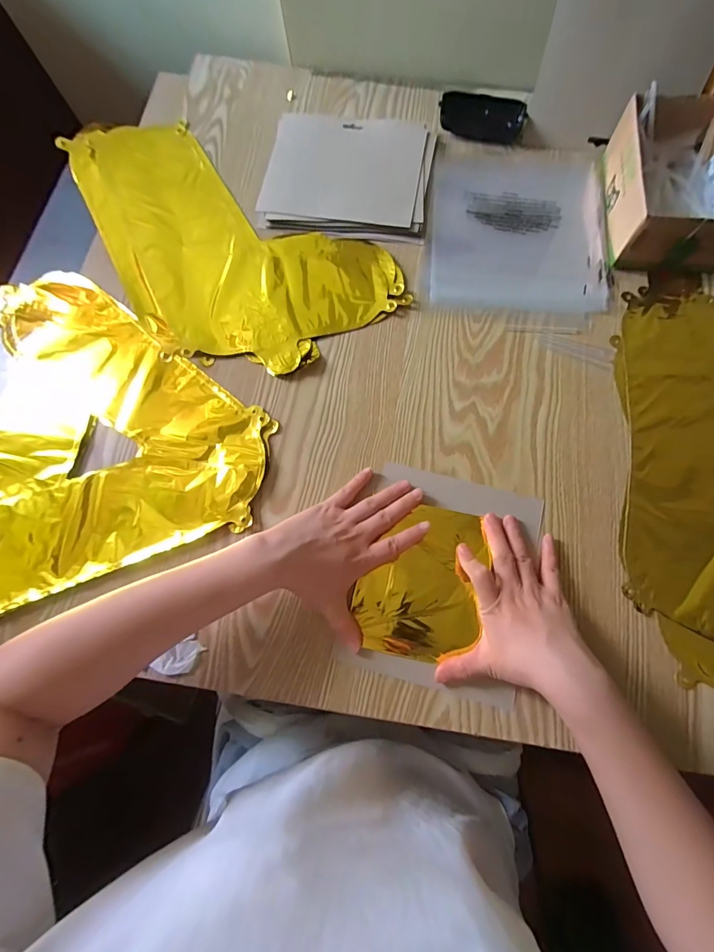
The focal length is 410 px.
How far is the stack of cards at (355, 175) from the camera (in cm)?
51.0
